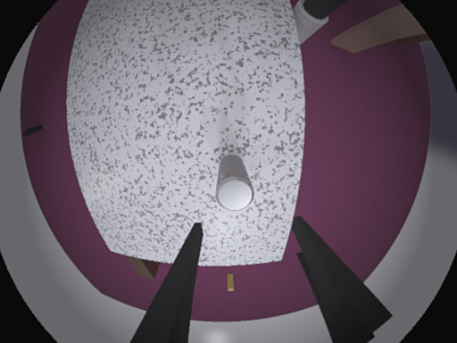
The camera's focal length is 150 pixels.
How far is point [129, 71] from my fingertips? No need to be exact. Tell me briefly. Point [129, 71] is 39 centimetres away.
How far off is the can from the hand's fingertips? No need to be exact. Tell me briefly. 7 centimetres, roughly.
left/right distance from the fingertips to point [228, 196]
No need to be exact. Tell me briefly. About 2 centimetres left.
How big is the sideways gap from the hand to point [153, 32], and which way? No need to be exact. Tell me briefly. Probably 19 centimetres left.
